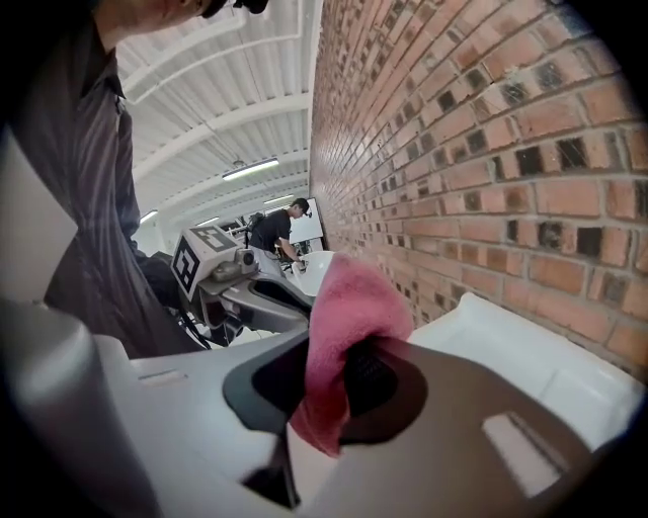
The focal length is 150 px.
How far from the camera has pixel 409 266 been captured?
1.938 ft

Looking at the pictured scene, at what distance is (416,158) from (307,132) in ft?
10.268

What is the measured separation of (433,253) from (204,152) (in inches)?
140.46

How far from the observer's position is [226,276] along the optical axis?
16.3 centimetres

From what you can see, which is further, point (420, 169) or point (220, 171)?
point (220, 171)

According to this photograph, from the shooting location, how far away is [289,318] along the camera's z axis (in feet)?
0.484

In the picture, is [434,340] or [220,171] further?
[220,171]

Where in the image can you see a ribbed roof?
(223,110)

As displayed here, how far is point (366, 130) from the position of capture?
1.930ft

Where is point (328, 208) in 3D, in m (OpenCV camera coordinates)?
(0.025, -0.675, 2.236)

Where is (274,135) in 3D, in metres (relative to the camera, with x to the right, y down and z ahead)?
(-0.982, -2.252, 2.388)

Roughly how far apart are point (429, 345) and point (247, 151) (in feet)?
12.437

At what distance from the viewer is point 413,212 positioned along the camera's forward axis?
48.4 cm

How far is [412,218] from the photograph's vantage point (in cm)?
49.5

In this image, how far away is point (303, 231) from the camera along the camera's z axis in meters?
3.466

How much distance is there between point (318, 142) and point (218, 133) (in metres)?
1.481

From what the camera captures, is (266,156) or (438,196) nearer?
(438,196)

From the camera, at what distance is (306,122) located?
2.277 meters
